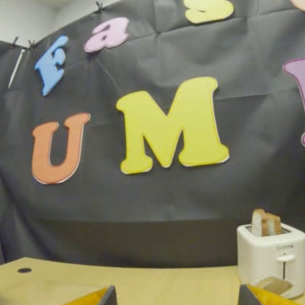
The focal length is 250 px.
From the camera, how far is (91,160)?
0.90 m

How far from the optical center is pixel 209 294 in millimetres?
475

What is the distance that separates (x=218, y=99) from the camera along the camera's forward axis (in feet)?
2.34

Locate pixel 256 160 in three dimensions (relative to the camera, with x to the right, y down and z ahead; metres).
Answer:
(0.280, 0.014, 0.626)

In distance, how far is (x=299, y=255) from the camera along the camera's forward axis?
0.38 meters

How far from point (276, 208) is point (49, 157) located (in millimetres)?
910

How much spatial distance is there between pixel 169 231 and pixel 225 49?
698mm

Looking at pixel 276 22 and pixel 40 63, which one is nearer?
pixel 276 22

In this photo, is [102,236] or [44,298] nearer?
[44,298]

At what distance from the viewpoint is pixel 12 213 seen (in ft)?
3.44

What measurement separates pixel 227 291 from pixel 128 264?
0.40m

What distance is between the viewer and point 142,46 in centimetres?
91.1

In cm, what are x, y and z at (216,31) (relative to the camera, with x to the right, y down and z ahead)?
(20.8, -50.0, 76.5)

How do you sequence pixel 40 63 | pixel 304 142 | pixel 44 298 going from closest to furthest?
1. pixel 44 298
2. pixel 304 142
3. pixel 40 63

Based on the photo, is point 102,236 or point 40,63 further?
point 40,63

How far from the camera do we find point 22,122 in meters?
1.17

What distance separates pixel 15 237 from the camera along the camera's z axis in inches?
40.34

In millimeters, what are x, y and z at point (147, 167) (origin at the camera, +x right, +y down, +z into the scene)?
(-16, 52, 787)

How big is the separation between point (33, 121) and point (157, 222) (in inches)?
33.48

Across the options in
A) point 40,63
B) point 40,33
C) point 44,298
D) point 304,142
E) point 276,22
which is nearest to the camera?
point 44,298

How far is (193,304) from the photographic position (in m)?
0.44

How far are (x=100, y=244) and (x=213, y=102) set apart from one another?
2.185 feet

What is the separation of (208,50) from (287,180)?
0.54 m
